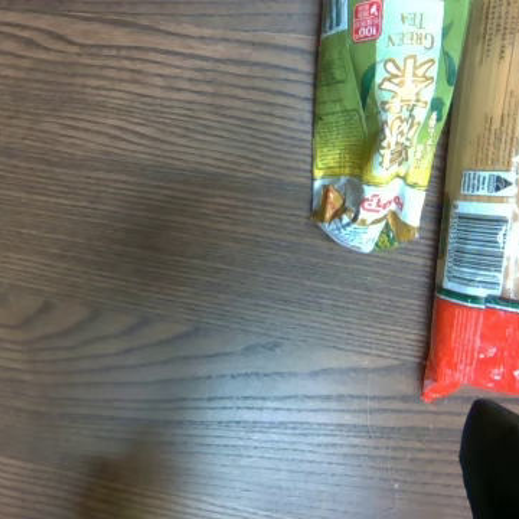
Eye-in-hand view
> Where's the green packet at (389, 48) relative to you, gripper frame, all three ways? Give it in millimetres. No need to be exact. Digits only. Use signs: + is right and up and forward.
[+73, +67, +135]
